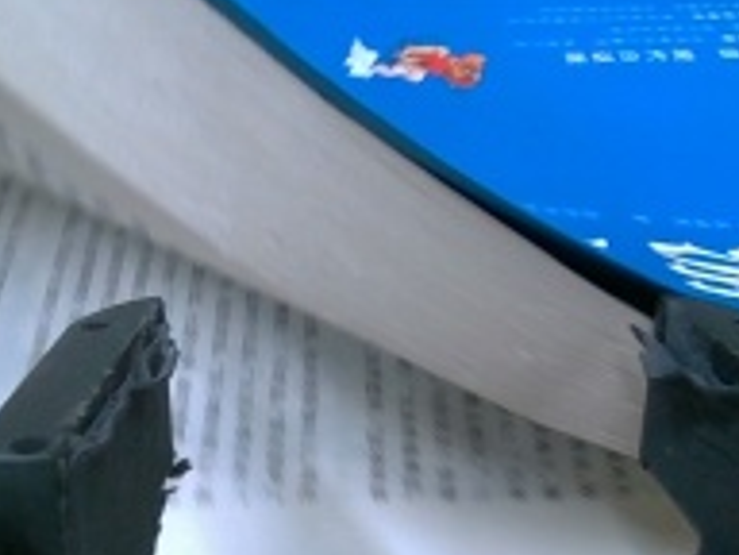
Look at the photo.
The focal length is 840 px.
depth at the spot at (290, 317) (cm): 19.9
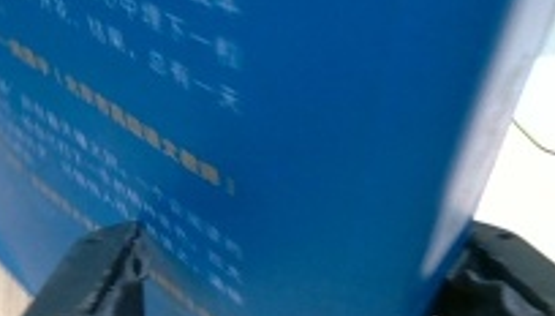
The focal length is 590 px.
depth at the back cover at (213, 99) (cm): 7.5
